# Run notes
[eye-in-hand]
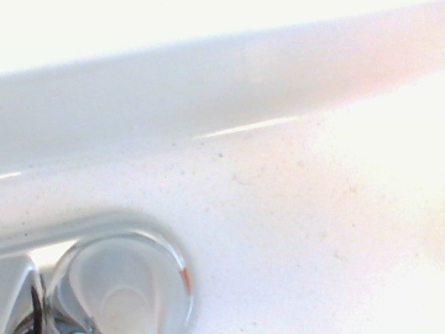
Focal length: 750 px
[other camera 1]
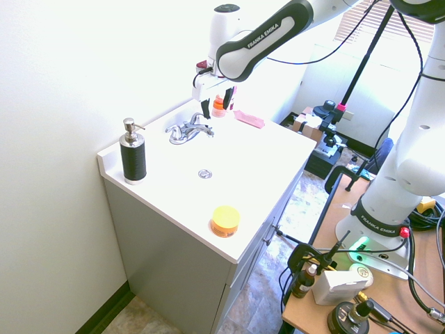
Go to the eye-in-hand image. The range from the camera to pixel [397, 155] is twenty-three centimetres.
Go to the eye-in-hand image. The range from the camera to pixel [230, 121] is twenty-two centimetres.
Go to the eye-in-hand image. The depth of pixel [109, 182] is twenty-two centimetres.
